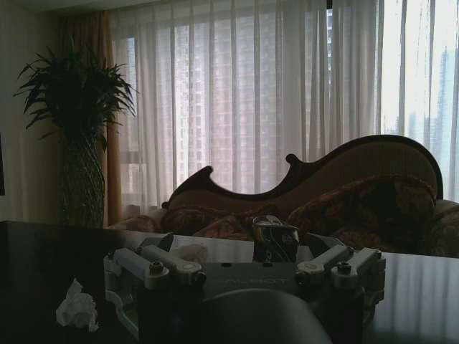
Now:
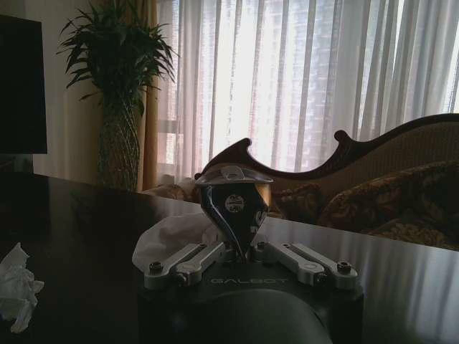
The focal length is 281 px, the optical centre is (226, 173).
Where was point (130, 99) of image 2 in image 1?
[93, 136]
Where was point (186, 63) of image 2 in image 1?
[144, 98]
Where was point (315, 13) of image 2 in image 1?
[260, 52]
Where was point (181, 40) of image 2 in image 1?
[138, 76]
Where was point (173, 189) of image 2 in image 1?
[143, 220]
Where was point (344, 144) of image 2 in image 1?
[295, 166]
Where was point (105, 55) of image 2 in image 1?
[65, 96]
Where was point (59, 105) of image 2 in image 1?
[15, 144]
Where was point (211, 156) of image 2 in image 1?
[175, 184]
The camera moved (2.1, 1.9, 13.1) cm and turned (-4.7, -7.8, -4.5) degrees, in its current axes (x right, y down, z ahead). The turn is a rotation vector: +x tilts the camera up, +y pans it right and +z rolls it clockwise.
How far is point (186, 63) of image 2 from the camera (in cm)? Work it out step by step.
Same point in image 1: (144, 98)
Lens distortion: small
Corrected for the turn = (144, 98) rotated by (4.7, 7.8, 4.5) degrees = (190, 70)
Shift in y = 70 - 63 = 7 px, too small to triangulate
Depth ~ 249.8 cm
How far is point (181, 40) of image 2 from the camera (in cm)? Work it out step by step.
Same point in image 1: (138, 76)
Lens distortion: small
Corrected for the turn = (138, 76) rotated by (4.7, 7.8, 4.5) degrees = (185, 48)
Shift in y = 48 - 40 = 8 px, too small to triangulate
Depth ~ 249.0 cm
